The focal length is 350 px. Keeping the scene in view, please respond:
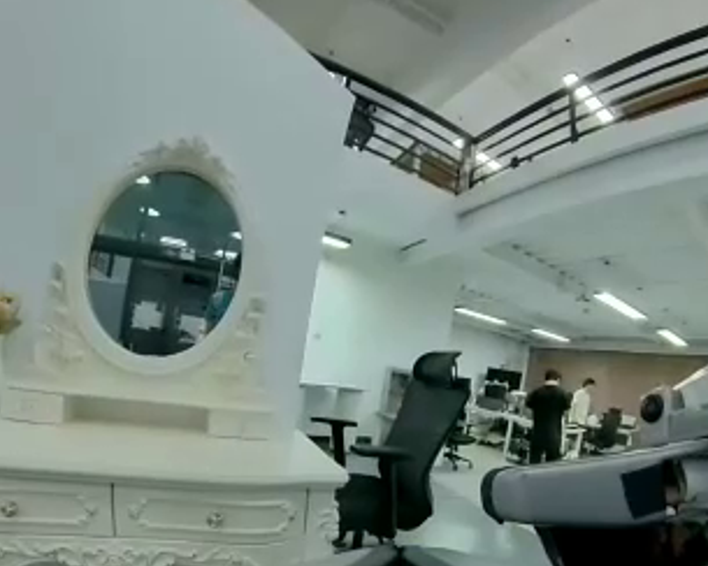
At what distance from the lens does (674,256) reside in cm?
274.0

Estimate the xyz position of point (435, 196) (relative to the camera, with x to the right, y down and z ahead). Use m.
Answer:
(0.747, -0.840, 3.330)

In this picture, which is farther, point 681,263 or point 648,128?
point 681,263

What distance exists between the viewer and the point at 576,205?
2.227 meters

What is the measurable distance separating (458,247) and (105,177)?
118.79 inches

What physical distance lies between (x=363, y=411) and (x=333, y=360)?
69.0 centimetres

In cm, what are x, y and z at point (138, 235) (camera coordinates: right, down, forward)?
(-62.5, -16.3, 98.2)

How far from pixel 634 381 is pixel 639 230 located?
350.1cm

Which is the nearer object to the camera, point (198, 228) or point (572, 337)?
point (198, 228)

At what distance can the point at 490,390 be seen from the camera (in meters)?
4.846

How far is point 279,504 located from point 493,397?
16.349 feet

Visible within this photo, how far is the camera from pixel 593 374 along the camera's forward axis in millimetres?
4975

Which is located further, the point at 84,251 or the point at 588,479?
the point at 84,251

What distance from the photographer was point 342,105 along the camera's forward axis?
1337 millimetres

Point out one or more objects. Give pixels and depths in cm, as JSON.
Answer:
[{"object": "table", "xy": [124, 497], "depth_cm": 52.2}]

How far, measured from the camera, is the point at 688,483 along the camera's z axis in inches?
3.67

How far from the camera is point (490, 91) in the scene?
441.2 cm

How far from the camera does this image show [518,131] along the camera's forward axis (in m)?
3.180
